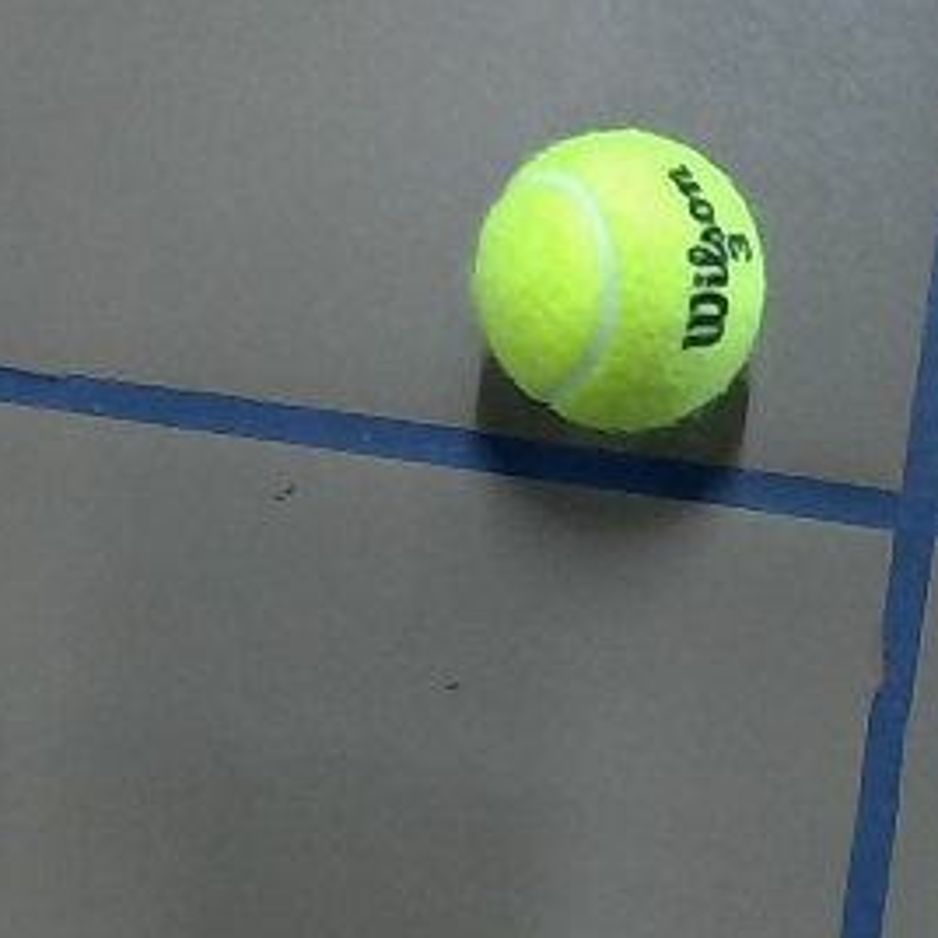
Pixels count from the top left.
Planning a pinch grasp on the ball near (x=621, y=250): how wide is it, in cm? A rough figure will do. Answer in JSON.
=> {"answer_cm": 7}
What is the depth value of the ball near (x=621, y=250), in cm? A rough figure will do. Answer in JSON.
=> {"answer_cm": 35}
